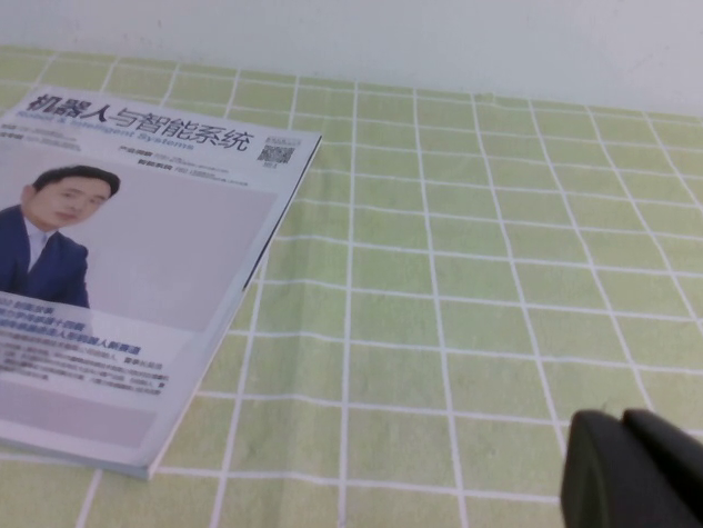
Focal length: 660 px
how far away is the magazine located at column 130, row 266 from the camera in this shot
35.7 centimetres
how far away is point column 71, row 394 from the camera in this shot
28.8 centimetres
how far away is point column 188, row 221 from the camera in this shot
39.3 centimetres
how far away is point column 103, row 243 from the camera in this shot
36.8 centimetres
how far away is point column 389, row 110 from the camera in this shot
53.5 centimetres
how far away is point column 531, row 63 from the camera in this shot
55.3 centimetres
